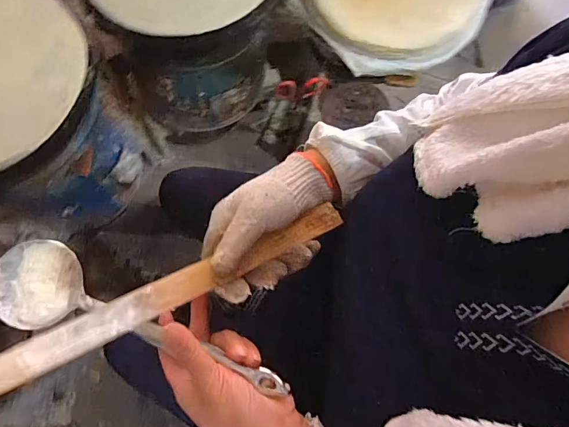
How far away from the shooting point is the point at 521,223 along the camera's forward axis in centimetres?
23.8

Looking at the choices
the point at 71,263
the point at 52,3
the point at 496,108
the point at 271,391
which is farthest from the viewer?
the point at 52,3

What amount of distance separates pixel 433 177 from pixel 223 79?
71.8 cm

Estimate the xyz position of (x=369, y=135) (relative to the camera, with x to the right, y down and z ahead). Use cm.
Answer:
(8.6, -8.3, 42.0)

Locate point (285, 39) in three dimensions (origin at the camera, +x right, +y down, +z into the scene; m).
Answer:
(-0.002, -0.574, 1.265)

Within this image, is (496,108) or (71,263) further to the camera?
(71,263)

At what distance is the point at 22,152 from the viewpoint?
56.2cm

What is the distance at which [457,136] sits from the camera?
28.8 cm

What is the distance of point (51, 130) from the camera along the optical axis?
580 millimetres

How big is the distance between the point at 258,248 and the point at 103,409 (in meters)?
1.075

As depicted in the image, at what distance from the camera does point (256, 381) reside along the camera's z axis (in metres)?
0.329

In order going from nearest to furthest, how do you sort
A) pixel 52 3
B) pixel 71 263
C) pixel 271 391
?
pixel 271 391, pixel 71 263, pixel 52 3

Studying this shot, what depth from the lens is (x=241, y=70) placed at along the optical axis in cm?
112.9

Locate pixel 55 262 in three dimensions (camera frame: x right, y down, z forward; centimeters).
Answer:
(-26.9, 5.7, 43.6)

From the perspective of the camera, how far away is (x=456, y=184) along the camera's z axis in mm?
265

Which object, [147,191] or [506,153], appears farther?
[147,191]

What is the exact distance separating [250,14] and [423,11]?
52.4cm

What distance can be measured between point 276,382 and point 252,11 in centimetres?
64.2

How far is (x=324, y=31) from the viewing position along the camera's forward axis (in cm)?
88.6

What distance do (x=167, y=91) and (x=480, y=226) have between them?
2.653 feet

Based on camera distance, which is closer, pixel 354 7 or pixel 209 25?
pixel 209 25

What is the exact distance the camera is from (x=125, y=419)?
3.788 feet

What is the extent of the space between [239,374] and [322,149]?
219mm
